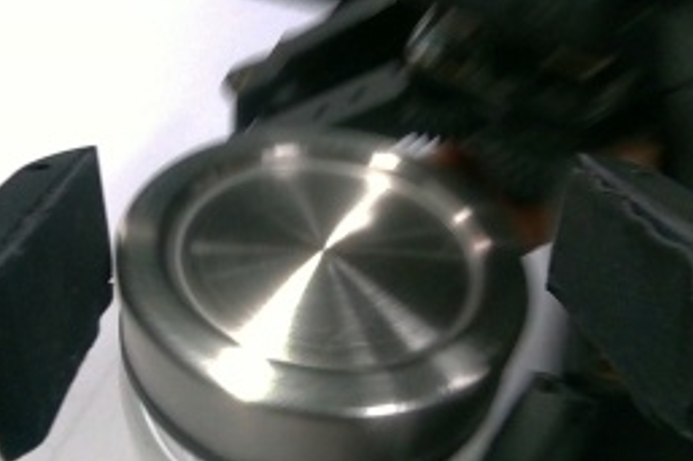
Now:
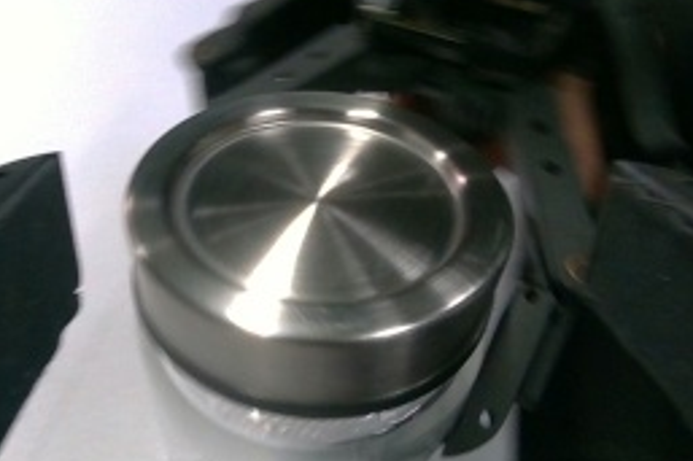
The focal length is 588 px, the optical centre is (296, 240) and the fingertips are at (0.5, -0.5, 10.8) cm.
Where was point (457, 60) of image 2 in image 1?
[505, 112]
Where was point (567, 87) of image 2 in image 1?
[628, 149]
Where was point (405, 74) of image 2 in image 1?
[448, 122]
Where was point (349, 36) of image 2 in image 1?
[392, 77]
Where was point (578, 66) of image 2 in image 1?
[644, 129]
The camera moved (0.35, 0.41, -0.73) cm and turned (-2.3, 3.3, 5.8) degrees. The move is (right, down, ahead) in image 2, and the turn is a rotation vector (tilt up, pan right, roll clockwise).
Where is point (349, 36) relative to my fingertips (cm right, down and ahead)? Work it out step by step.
In image 1: (392, 77)
Lens distortion: small
Corrected for the turn = (392, 77) rotated by (2.3, -3.3, -5.8) degrees = (340, 45)
Parallax in x = 340 − 349 = -9 px, too small to triangulate
Estimated depth ≈ 15.2 cm
Right of the camera = (x − centre x) × depth ÷ focal length = (349 − 296) × 15.2 ÷ 588 = 1.4 cm
Down from the camera = (y − centre y) × depth ÷ focal length = (36 − 240) × 15.2 ÷ 588 = -5.3 cm
From the fingertips = (right, down, depth) − fingertips = (1.4, -5.3, 15.2) − (0.5, -0.5, 10.8) = (0.9, -4.8, 4.4) cm
Between the fingers? no
